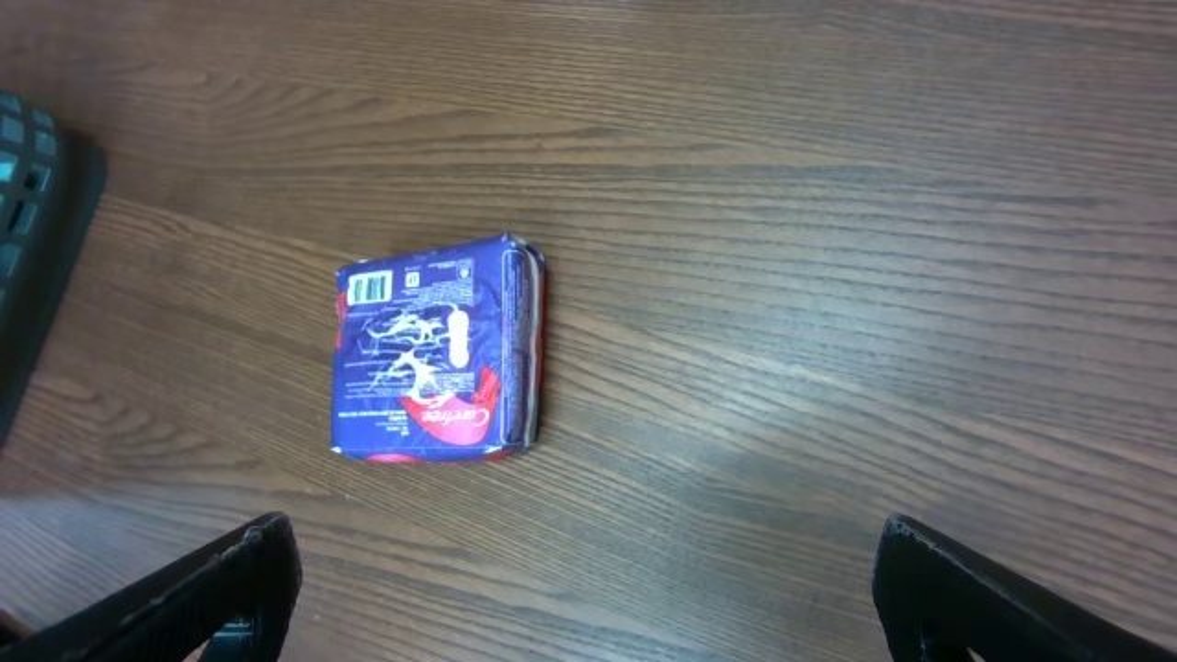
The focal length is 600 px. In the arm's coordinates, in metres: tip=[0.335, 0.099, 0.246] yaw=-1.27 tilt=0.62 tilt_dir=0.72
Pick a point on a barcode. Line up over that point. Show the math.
Barcode: at (370, 285)
Spot straight below the gripper: (712, 448)
Error right in the image ≈ -0.197 m
Error up in the image ≈ 0.095 m
Image right, in the arm's axes = (cos(yaw), sin(yaw)) = (cos(-1.27), sin(-1.27)) = (0.296, -0.955)
Image up, in the arm's axes = (-sin(yaw), cos(yaw)) = (0.955, 0.296)
Move = error right × image right + error up × image up = -0.197 × (0.296, -0.955) + 0.095 × (0.955, 0.296) = (0.032, 0.216) m
Target = tip + move = (0.335, 0.099) + (0.032, 0.216) = (0.367, 0.315) m
Length of the move = √(0.032² + 0.216²) = 0.218 m
Lined up to begin with (within 0.02 m)? 0.218 ≥ 0.02, so no
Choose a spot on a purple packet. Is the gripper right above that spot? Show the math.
Purple packet: at (434, 385)
Spot straight below the gripper: (712, 448)
Error right in the image ≈ -0.148 m
Error up in the image ≈ 0.035 m
Image right, in the arm's axes = (cos(yaw), sin(yaw)) = (cos(-1.27), sin(-1.27)) = (0.296, -0.955)
Image up, in the arm's axes = (-sin(yaw), cos(yaw)) = (0.955, 0.296)
Move = error right × image right + error up × image up = -0.148 × (0.296, -0.955) + 0.035 × (0.955, 0.296) = (-0.010, 0.152) m
Target = tip + move = (0.335, 0.099) + (-0.010, 0.152) = (0.325, 0.251) m
Length of the move = √((-0.010)² + 0.152²) = 0.152 m
Lined up (within 0.02 m)? 0.152 ≥ 0.02, so no
